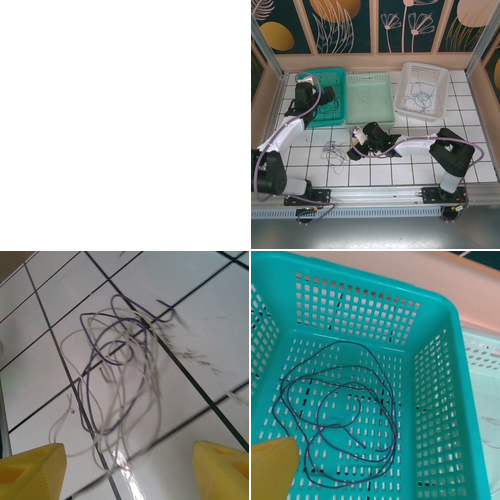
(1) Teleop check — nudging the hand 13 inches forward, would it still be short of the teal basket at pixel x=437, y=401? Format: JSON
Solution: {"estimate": false}
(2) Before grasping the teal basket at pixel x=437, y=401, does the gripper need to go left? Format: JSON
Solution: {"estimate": false}
